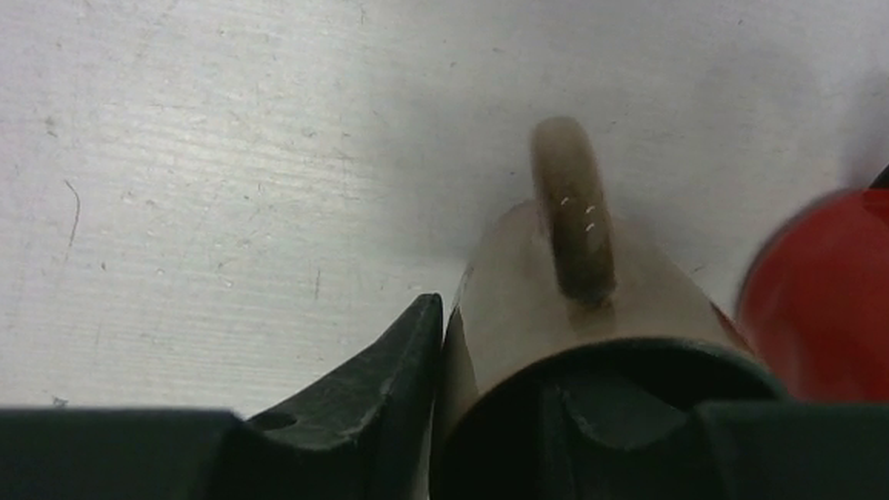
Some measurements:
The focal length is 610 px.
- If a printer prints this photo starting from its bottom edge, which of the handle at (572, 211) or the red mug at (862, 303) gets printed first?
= the red mug
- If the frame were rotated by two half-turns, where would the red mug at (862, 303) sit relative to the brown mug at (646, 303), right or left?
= right
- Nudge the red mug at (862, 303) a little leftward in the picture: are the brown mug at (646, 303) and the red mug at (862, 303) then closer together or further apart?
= closer together
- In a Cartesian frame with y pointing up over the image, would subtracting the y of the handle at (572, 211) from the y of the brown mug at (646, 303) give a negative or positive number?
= negative
